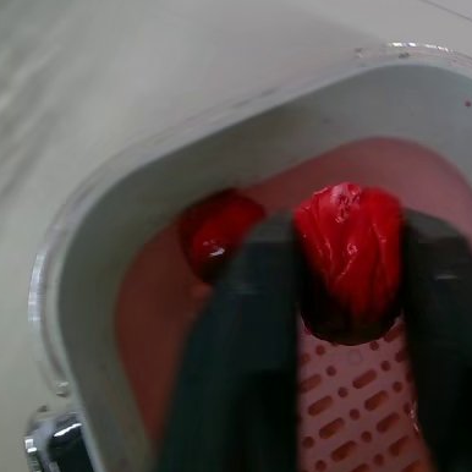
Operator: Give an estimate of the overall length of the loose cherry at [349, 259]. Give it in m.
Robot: 0.029
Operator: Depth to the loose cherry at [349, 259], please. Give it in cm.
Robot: 7.8
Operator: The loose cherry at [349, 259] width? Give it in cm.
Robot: 1.6
